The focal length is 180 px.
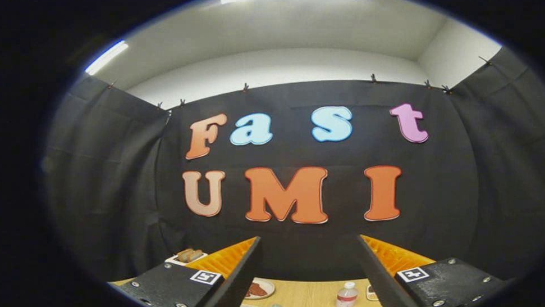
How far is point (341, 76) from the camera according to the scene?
1429 millimetres

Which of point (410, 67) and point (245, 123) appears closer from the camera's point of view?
point (245, 123)

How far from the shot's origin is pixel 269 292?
539mm

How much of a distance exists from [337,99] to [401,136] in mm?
393

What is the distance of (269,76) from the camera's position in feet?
5.046

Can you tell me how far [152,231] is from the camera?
0.838 meters

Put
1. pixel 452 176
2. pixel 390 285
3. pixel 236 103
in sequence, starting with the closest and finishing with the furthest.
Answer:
pixel 390 285 < pixel 452 176 < pixel 236 103

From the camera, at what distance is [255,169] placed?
86.9 centimetres

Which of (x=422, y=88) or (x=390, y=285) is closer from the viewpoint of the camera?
(x=390, y=285)

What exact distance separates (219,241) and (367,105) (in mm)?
1115

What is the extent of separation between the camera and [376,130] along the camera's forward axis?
772 mm

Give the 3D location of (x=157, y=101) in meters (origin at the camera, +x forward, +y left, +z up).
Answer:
(1.715, 1.330, 0.710)

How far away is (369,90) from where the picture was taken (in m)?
0.857

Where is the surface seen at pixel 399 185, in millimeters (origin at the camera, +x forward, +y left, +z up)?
(665, -559, -149)

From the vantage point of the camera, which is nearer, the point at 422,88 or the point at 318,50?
the point at 422,88

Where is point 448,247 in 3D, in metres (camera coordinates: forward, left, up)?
(0.475, -0.871, -0.522)

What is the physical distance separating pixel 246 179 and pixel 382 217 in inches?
26.08

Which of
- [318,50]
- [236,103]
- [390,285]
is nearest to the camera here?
[390,285]

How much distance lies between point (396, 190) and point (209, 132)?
104.2cm

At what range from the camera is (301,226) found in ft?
2.397

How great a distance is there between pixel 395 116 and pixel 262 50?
62.45 inches

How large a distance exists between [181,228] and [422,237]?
133.4cm

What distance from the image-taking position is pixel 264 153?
2.920ft
